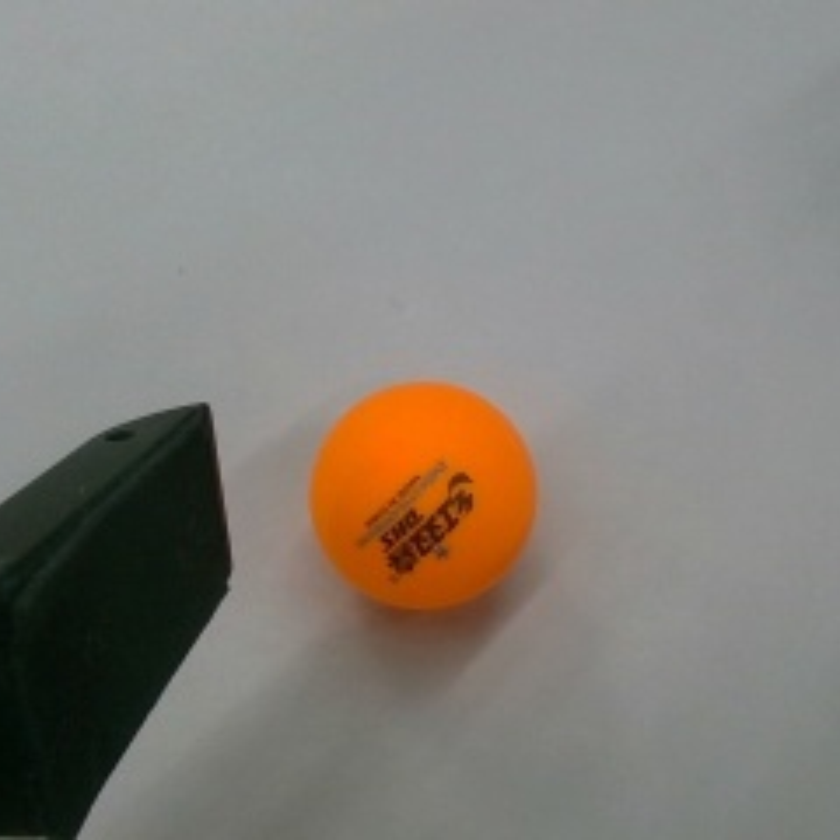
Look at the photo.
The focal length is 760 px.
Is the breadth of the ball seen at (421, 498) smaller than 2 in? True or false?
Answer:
true
